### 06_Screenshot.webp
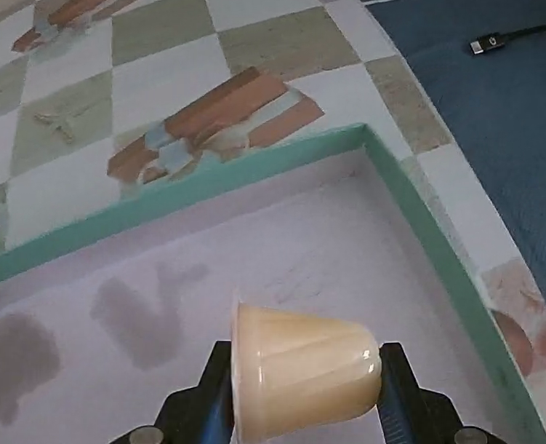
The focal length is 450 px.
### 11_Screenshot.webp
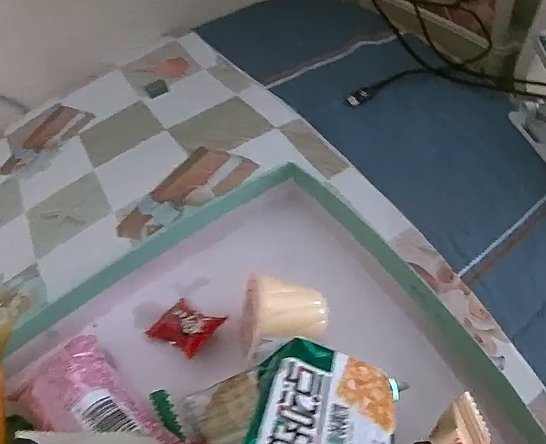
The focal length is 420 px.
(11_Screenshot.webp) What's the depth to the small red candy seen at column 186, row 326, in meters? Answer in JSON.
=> {"estimate_m": 0.199}
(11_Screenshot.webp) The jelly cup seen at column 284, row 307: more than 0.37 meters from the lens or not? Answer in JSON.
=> {"estimate": false}
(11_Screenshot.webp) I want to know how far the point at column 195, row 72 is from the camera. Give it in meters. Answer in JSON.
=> {"estimate_m": 0.377}
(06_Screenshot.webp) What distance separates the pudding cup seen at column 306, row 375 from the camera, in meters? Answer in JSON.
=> {"estimate_m": 0.100}
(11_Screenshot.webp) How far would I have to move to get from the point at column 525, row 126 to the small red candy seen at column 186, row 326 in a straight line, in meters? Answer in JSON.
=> {"estimate_m": 0.305}
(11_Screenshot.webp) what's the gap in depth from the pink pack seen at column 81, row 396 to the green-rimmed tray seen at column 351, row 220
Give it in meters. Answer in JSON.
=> {"estimate_m": 0.065}
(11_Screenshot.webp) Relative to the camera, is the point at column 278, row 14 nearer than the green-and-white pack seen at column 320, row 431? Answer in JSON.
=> {"estimate": false}
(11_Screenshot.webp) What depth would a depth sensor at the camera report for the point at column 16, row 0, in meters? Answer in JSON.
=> {"estimate_m": 0.317}
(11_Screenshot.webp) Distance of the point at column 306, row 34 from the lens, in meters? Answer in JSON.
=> {"estimate_m": 0.407}
